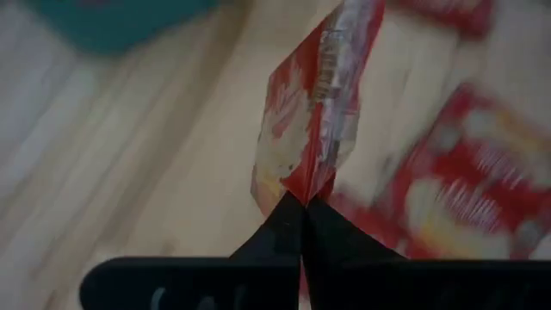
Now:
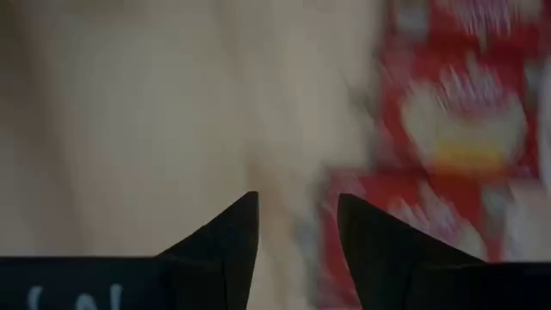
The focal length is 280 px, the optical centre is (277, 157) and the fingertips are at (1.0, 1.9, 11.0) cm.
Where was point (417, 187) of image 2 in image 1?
[394, 240]
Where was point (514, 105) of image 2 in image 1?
[500, 235]
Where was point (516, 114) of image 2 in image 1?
[499, 242]
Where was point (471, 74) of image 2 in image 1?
[473, 196]
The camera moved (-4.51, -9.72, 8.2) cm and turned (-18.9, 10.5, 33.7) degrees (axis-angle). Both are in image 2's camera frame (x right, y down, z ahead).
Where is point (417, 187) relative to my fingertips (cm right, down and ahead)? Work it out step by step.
Match in image 1: (394, 240)
Lens distortion: small
Without the rotation = (394, 240) rotated by (18.9, -10.5, -33.7) degrees = (338, 89)
Disparity in y = 89 - 187 = -98 px
Pixels from centre = 89 - 157 = -68 px
Depth = (focal length * move down - pixels from centre * move ahead) / disparity = (280 * (-9.72) - (-68) * 8.2) / (-98) = (-2721.6 - (-557.6)) / (-98) = -2164 / (-98) = 22.1 cm
Right of the camera = (x - centre x) * depth / focal length = (417 - 277) * 22.1 / 280 = 11.1 cm
Down from the camera = (y - centre y) * depth / focal length = (187 - 157) * 22.1 / 280 = 2.4 cm
Offset = (right, down, depth) - fingertips = (11.1, 2.4, 22.1) - (1.0, 1.9, 11.0) = (10.1, 0.5, 11.1) cm
Between the fingers? no
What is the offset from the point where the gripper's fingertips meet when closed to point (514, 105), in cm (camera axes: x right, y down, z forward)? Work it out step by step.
Match in image 1: (500, 235)
Lens distortion: small
Without the rotation = (500, 235) rotated by (18.9, -10.5, -33.7) degrees = (414, 32)
Disparity in x = 414 - 514 = -100 px
Pixels from centre = 414 - 277 = 137 px
Depth = (focal length * move right - pixels from centre * move ahead) / disparity = (280 * (-4.51) - 137 * 8.2) / (-100) = (-1262.8 - 1123.4) / (-100) = -2386.2 / (-100) = 23.9 cm
Right of the camera ~ 20.6 cm
Down from the camera ~ -4.5 cm
Offset = (right, down, depth) - fingertips = (20.6, -4.5, 23.9) - (1.0, 1.9, 11.0) = (19.6, -6.4, 12.9) cm
Between the fingers? no
